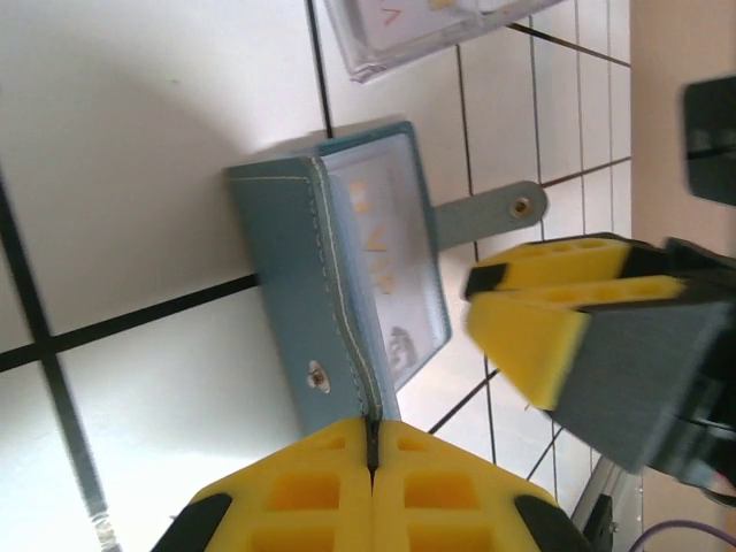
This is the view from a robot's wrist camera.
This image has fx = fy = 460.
Q1. Tell me the distance from the camera to pixel x=161, y=493.
a) 121 millimeters b) 236 millimeters
A1. a

Q2. Please tell me the depth of pixel x=656, y=213 as seen from the camera.
a) 571 millimeters b) 381 millimeters
A2. a

Q3. Which object lies further away from the lens, pixel x=405, y=298 or pixel x=674, y=513?
a) pixel x=405, y=298 b) pixel x=674, y=513
A3. b

Q4. Compare the depth of pixel x=62, y=245 and pixel x=391, y=183; which is closer to the camera?
a) pixel x=62, y=245 b) pixel x=391, y=183
A4. a

Q5. Does the gap between the lens and pixel x=450, y=408 exceed 420 millimeters?
a) No b) Yes
A5. a

